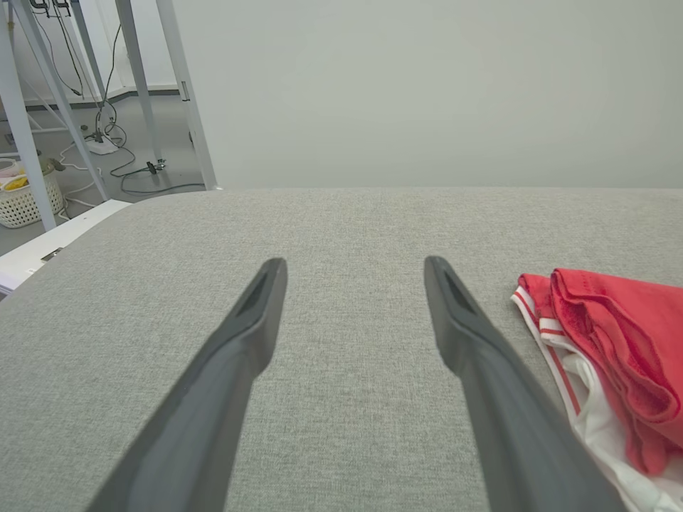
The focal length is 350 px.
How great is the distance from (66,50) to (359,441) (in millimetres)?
2994

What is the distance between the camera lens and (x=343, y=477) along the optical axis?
0.180 metres

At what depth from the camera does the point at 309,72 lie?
588 mm

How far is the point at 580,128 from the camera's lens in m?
0.587

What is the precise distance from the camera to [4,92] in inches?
31.12

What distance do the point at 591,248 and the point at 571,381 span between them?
0.531 feet

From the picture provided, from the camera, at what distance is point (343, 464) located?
0.184 meters

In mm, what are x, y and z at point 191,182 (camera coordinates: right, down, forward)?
(-623, -306, 1422)

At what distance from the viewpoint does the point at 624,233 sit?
0.330m

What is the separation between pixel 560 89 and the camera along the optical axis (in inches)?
21.82

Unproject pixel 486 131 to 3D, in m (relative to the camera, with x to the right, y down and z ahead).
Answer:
(0.260, -0.224, 0.611)

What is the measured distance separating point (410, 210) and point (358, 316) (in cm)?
17.3

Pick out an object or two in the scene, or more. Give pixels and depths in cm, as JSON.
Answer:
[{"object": "basket", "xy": [17, 195], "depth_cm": 111.4}, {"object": "garment", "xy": [662, 377], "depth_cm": 15.9}]

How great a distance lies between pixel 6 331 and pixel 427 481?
33.8cm

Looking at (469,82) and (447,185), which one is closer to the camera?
(469,82)

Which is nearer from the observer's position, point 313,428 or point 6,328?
point 313,428

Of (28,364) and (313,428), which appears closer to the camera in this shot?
(313,428)

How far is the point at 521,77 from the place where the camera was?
0.551m
